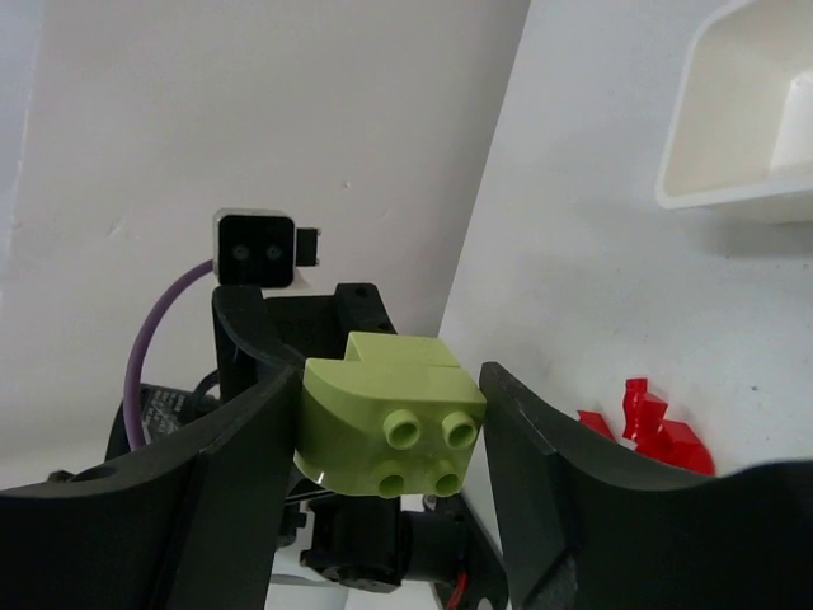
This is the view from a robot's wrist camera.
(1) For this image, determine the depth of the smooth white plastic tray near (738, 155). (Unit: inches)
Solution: 10.0 inches
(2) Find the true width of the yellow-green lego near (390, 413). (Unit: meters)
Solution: 0.046 meters
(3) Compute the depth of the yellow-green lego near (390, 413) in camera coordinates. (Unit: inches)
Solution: 4.8 inches
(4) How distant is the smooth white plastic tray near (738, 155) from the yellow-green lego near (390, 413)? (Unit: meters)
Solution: 0.240 meters
